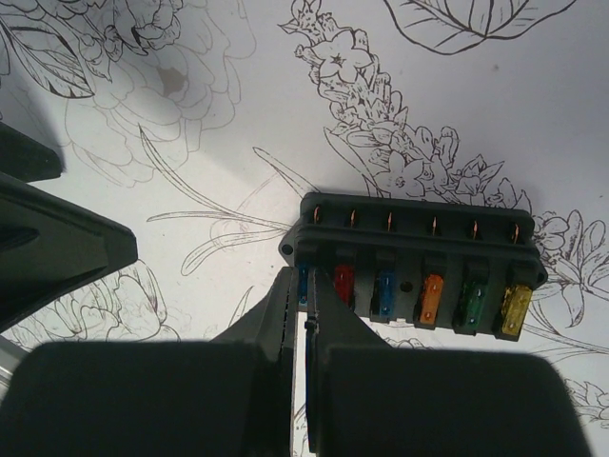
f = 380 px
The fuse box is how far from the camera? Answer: ~14.2 centimetres
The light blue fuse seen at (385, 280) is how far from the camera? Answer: ~14.4 centimetres
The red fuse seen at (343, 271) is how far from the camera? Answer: ~14.4 centimetres
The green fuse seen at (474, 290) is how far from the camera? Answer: ~13.9 centimetres
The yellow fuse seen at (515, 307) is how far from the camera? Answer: ~13.9 centimetres
